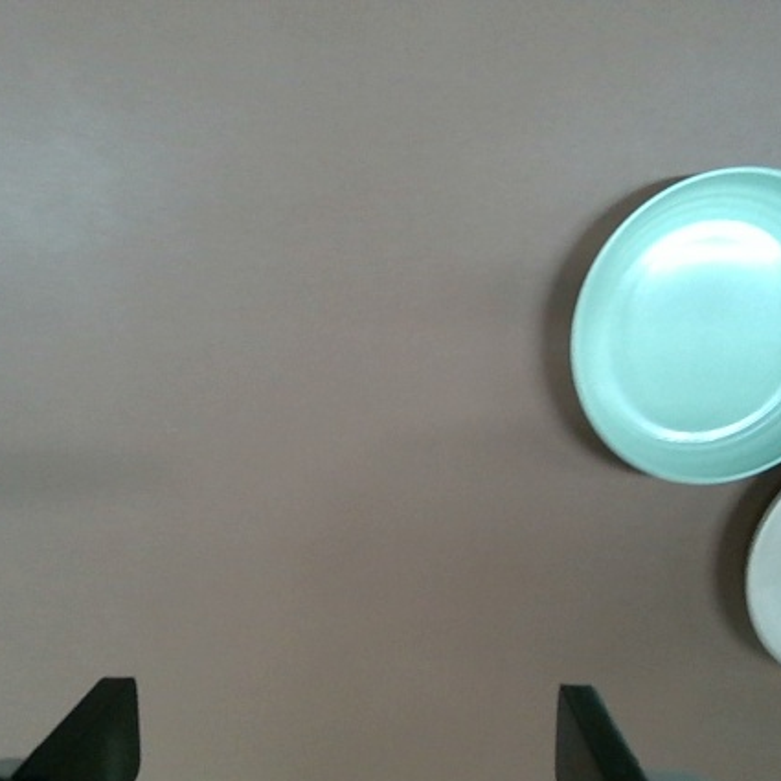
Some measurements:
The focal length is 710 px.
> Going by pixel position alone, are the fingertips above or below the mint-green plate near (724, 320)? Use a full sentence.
In the picture, the fingertips are below the mint-green plate near (724, 320).
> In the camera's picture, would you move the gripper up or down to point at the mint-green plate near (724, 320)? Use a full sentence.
In the wrist camera frame, the gripper points at the mint-green plate by going up.
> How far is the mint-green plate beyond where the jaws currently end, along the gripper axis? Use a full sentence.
Moving straight along its axis, the tool tip reaches the level of the mint-green plate after 31.4 cm.
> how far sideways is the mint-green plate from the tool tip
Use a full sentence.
The horizontal offset in the image from the tool tip to the mint-green plate is 22.8 cm to the right.
